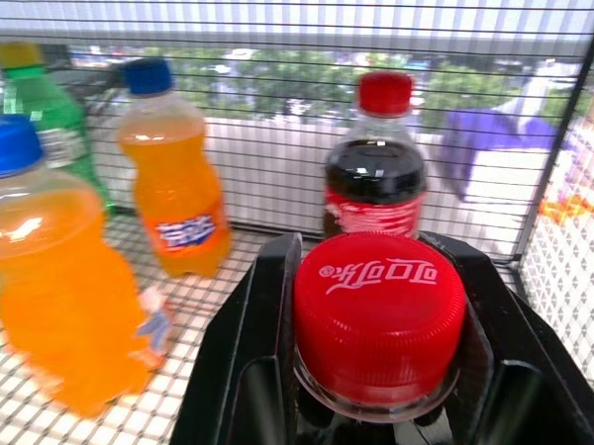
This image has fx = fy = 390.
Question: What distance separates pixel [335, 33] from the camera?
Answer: approx. 303 mm

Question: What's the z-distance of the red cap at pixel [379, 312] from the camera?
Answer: approx. 64 mm

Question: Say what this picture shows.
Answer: The picture shows a gripper holding a red-capped bottle in a wire mesh enclosure with other soft drink bottles around it.

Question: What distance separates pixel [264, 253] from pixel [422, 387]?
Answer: approx. 39 mm

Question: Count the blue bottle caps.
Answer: There are two blue bottle caps.

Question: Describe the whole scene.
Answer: A black gripper holds a bottle with a red cap, seen from above, inside a wire mesh enclosure. Bottles of orange soda and a green bottle with a yellow cap stand on the left, and another bottle of dark cola stands behind the gripper. Blurred greenery and a purple and white object are visible beyond the mesh.

